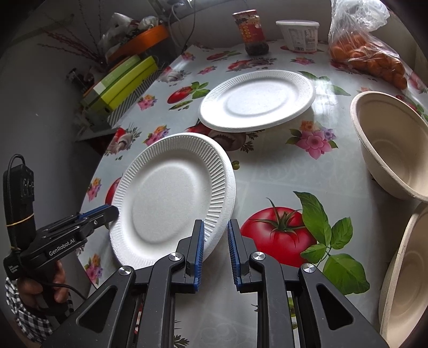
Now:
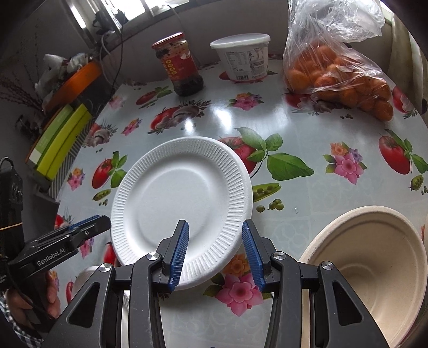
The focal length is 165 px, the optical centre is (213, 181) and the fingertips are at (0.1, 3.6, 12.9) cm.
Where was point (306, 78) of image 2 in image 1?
[344, 52]
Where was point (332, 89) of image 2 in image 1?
[361, 59]
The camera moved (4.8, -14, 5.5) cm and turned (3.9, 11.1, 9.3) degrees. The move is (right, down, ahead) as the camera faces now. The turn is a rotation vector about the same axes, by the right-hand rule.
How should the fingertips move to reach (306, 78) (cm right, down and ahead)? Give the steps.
Match in image 1: (344, 52)
Lens distortion: too large to triangulate
Depth ≈ 18.9 cm
Right of the camera ≈ 14.4 cm
Down from the camera ≈ -16.0 cm
Offset = (right, down, depth) - fingertips = (14.4, -16.0, 18.9) - (0.1, 3.6, 12.9) = (14.3, -19.6, 6.0) cm
Between the fingers? no
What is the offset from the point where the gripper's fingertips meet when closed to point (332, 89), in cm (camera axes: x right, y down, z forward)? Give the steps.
Match in image 1: (361, 59)
Lens distortion: too large to triangulate
Depth ≈ 16.5 cm
Right of the camera ≈ 17.5 cm
Down from the camera ≈ -13.6 cm
Offset = (right, down, depth) - fingertips = (17.5, -13.6, 16.5) - (0.1, 3.6, 12.9) = (17.4, -17.2, 3.6) cm
Between the fingers? no
